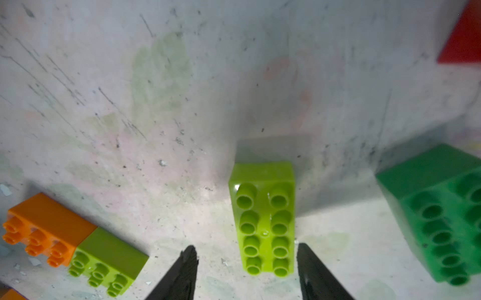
I want a half-size crop that includes the lime brick near x=106, y=258. Which half do I discard, left or right? right
Suppose a cable pulls the lime brick near x=106, y=258 and the lime-green studded plastic brick near x=261, y=183 toward the lens at the same speed. Does the lime-green studded plastic brick near x=261, y=183 arrive first? yes
If a curtain were drawn across the photo starting from the right edge, would the lime brick near x=106, y=258 be hidden before the centre is? no
If a box is put right beside the lime-green studded plastic brick near x=261, y=183 on its right-hand side in the picture, is it horizontally closer to the orange brick near x=54, y=231 than the lime-green studded plastic brick near x=261, y=183 is? no
If the photo were cut along a vertical line running between the lime-green studded plastic brick near x=261, y=183 and the orange brick near x=54, y=231, which piece would hold the lime-green studded plastic brick near x=261, y=183, the right or left one? right
